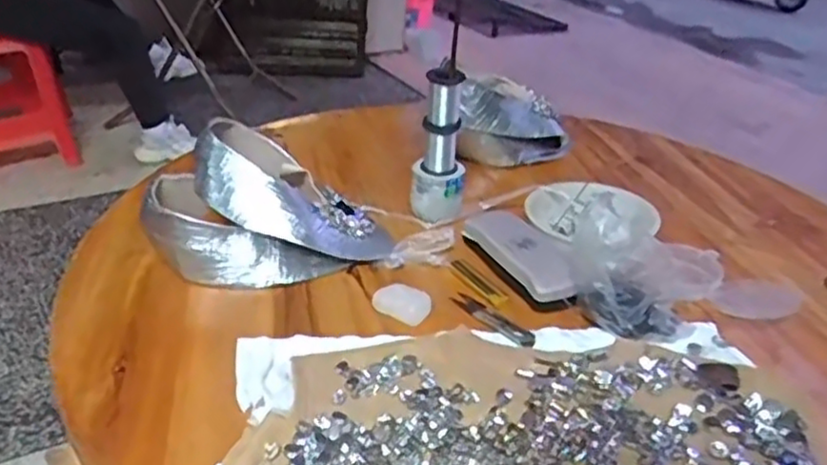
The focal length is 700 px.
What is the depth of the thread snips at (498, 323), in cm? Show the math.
Edge pixels: (452, 298), (533, 345)
Physical size ≈ 9.0 cm
Size in the image = √((533 − 452)² + (345 − 298)²) = 94 px
Depth = focal length × physical size / size in the image = 700 × 9.0 / 94 = 67.0 cm
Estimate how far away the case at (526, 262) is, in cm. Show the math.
Edge pixels: (485, 212), (574, 295)
Physical size ≈ 12.8 cm
Size in the image = √((574 − 485)² + (295 − 212)²) = 122 px
Depth = focal length × physical size / size in the image = 700 × 12.8 / 122 = 73.4 cm
